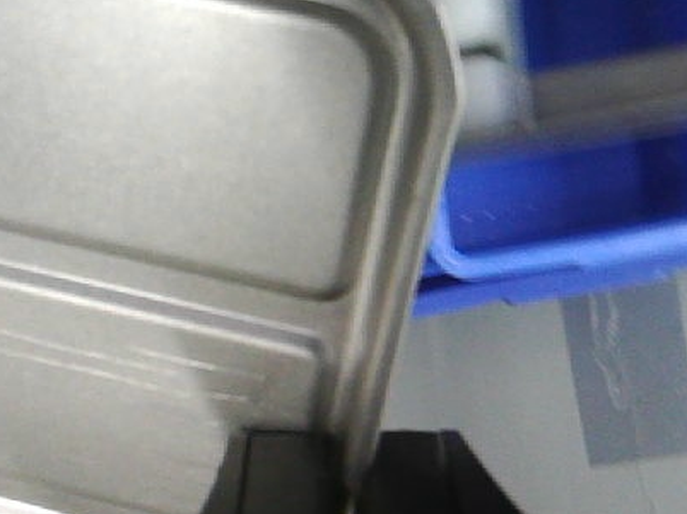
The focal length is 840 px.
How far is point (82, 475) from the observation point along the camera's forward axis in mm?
139

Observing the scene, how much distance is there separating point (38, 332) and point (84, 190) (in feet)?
0.082

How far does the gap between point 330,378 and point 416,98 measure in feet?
0.137

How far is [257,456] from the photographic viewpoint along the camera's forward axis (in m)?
0.105

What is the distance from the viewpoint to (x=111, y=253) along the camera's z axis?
0.422 feet

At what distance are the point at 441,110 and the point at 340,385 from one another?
4.1 centimetres

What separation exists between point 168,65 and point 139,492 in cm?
6.9

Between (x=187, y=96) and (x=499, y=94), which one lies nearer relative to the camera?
(x=187, y=96)

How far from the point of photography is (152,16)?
4.70 inches

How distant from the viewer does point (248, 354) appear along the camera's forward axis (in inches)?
4.97

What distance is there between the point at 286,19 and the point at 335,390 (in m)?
0.053

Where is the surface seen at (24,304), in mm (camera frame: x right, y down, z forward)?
(-50, 8, 133)

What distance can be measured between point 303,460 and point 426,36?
0.187 ft

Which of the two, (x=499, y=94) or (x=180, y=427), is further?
(x=499, y=94)

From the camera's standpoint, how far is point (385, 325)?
0.120 meters

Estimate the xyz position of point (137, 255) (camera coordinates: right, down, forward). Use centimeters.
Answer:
(-3.1, 0.0, 12.8)

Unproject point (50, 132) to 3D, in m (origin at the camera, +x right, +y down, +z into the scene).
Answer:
(-0.043, -0.019, 0.125)

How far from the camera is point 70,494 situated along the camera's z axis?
0.140 meters

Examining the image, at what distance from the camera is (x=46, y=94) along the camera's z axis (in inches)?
4.87

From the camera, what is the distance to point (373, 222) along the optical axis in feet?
0.402
